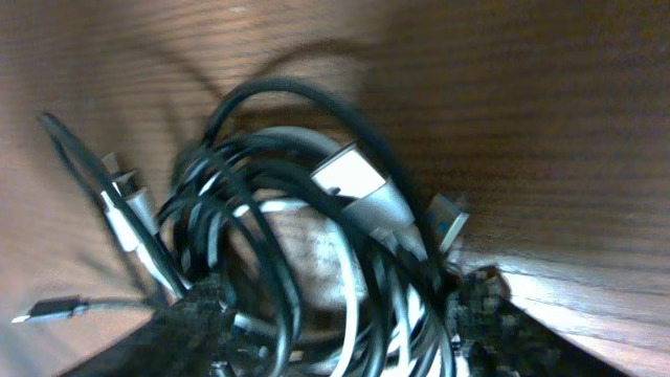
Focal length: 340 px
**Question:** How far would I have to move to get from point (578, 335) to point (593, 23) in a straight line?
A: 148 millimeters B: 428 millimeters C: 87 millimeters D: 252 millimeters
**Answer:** C

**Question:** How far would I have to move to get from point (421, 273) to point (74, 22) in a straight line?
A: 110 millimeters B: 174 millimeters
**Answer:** B

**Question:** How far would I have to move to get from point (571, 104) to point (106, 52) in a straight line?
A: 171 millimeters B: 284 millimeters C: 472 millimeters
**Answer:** A

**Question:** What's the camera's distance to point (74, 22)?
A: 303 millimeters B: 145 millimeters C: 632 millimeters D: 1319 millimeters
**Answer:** B

